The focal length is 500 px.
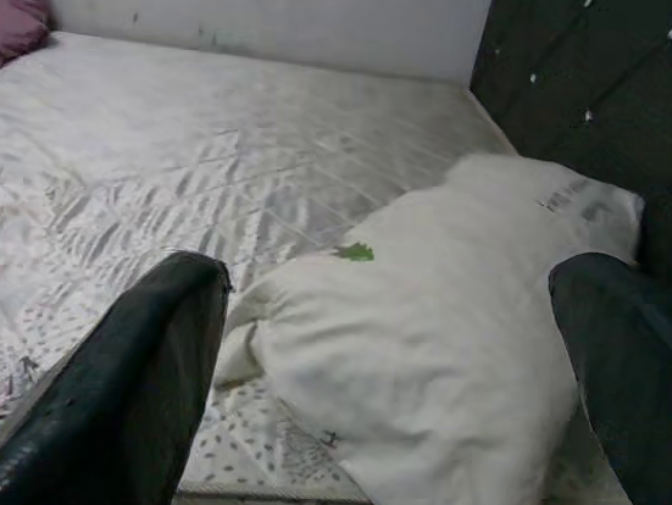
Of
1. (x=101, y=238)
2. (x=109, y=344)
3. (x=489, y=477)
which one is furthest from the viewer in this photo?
(x=101, y=238)

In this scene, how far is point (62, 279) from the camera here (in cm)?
63.7

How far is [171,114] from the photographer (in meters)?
1.10

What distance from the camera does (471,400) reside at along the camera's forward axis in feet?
1.33

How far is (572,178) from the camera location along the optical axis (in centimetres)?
69.2

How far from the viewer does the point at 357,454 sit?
45.3 cm

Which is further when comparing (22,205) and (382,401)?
(22,205)

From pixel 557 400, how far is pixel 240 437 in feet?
0.96

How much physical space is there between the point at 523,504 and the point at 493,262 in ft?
0.72

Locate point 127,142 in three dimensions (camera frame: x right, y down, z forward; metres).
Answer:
(-0.397, -0.211, 0.962)

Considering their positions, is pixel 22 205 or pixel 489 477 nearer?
pixel 489 477

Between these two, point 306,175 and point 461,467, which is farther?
point 306,175

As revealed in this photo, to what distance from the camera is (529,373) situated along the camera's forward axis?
16.49 inches

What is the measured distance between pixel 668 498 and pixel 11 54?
4.962 ft

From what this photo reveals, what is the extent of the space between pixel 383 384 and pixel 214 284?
1.206ft

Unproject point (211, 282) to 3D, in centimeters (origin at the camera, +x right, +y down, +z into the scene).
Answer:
(-2.2, 0.5, 8.9)

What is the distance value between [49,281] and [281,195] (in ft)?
1.25

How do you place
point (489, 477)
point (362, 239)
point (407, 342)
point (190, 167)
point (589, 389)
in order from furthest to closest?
1. point (190, 167)
2. point (362, 239)
3. point (407, 342)
4. point (489, 477)
5. point (589, 389)

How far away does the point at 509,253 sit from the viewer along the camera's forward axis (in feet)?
1.71

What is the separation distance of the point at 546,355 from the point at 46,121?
99.6 cm

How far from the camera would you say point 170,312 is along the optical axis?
7.3 cm

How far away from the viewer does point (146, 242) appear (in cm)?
72.1

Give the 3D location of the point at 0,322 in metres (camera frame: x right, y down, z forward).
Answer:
(-0.372, 0.078, 0.571)
